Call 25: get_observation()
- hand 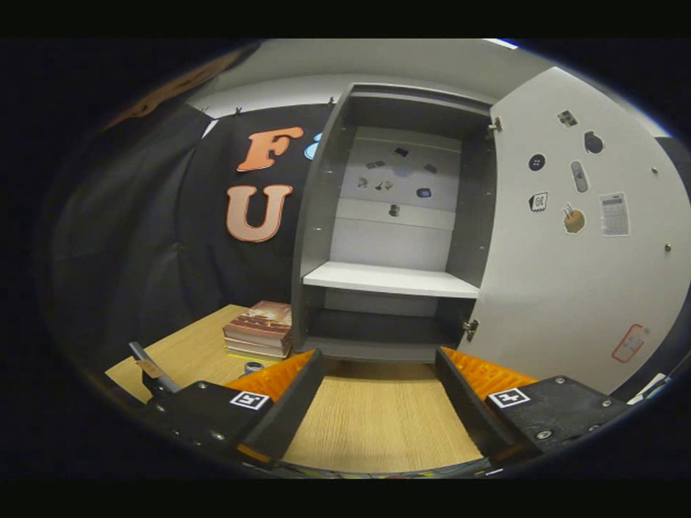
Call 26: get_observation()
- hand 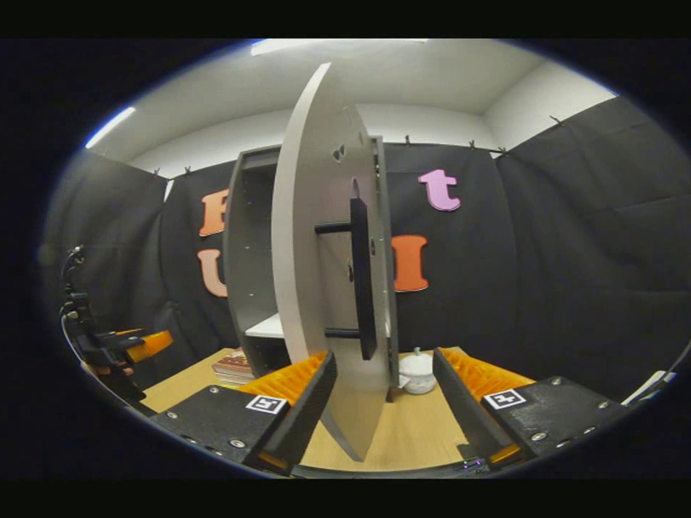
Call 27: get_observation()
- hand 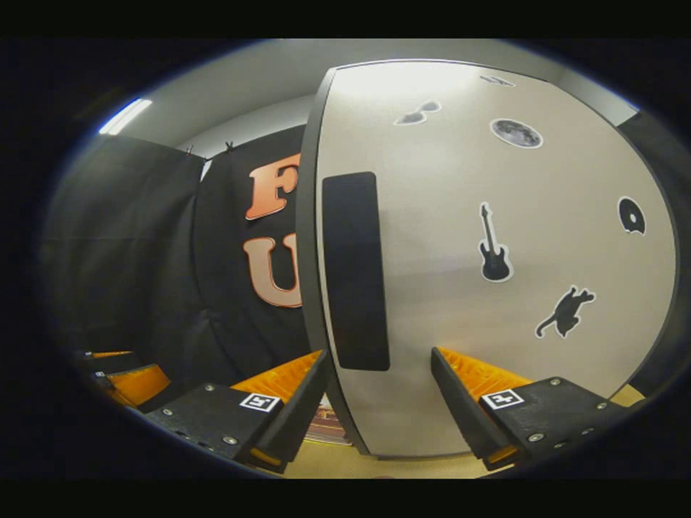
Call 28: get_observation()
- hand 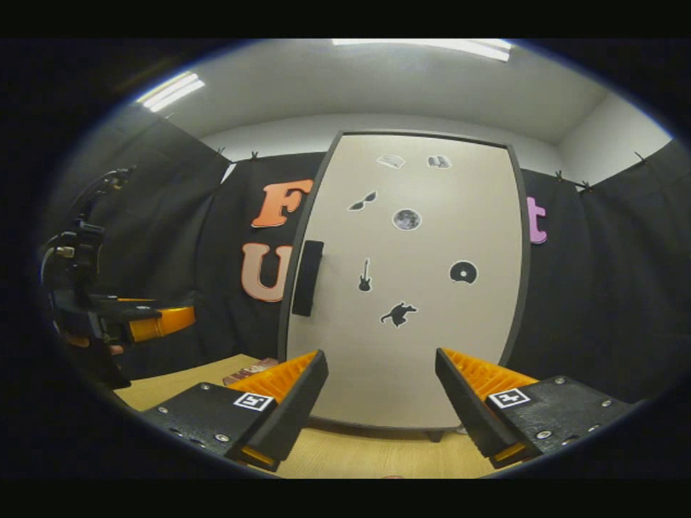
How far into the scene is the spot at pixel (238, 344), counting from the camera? 98 cm
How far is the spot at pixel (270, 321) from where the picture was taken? 95 cm
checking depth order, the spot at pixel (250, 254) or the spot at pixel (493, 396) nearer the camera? the spot at pixel (493, 396)
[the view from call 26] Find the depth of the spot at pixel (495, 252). 92 cm
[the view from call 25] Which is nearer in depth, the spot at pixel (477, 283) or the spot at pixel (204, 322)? the spot at pixel (477, 283)
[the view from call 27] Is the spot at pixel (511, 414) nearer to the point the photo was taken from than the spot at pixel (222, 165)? yes
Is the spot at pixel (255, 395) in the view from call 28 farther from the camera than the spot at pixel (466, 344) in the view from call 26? no
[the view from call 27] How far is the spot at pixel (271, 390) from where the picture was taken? 9 cm
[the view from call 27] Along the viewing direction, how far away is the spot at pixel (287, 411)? 7 cm
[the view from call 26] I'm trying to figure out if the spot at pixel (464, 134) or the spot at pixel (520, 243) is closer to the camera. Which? the spot at pixel (520, 243)
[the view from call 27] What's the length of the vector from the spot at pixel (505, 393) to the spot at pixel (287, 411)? 10 cm
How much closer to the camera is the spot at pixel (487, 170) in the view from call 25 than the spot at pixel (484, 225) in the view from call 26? 51 cm
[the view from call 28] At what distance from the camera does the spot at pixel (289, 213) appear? 89 cm
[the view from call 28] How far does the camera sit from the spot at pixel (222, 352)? 99 cm
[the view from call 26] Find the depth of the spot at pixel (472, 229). 96 cm
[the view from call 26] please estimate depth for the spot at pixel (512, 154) 79 cm
